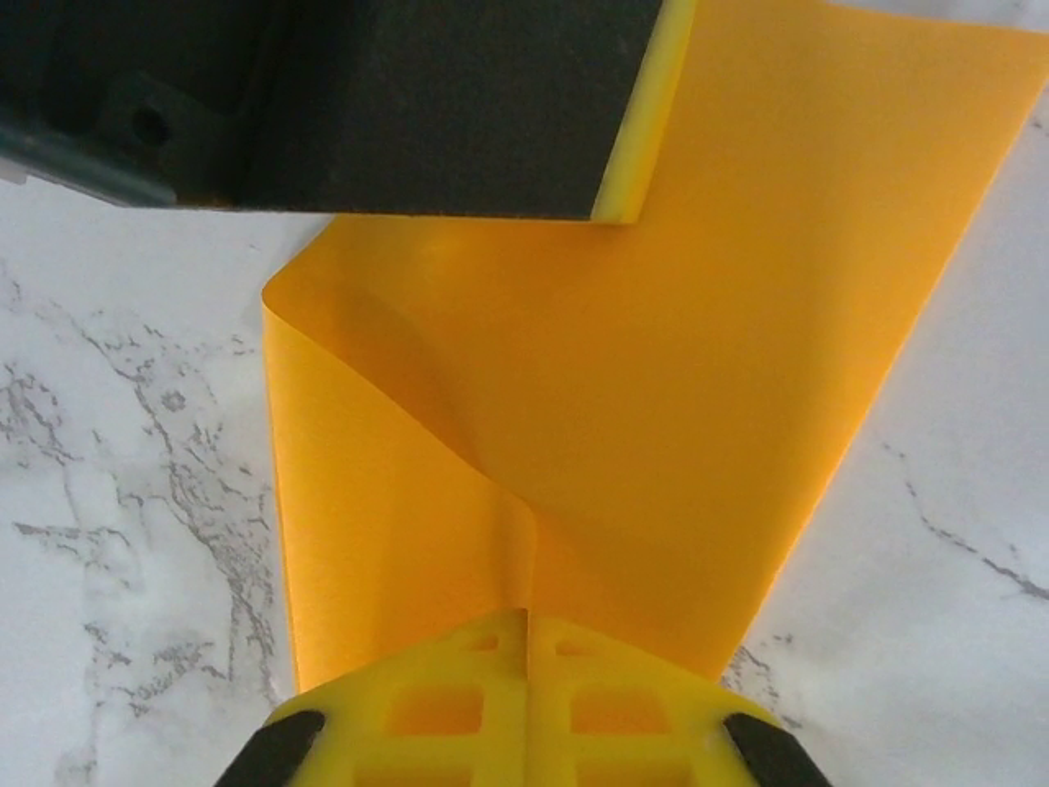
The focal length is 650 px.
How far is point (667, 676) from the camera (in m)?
0.07
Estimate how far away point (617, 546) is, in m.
0.10
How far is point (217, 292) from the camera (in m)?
0.13
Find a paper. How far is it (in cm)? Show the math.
Location: (584, 425)
Edges: (266, 351), (905, 333)
Size in pixels = √((905 - 266)² + (351 - 333)²) = 639 px
True size ≈ 10.7 cm
Depth = focal length × true size / size in pixels = 650 × 10.7 / 639 = 10.9 cm
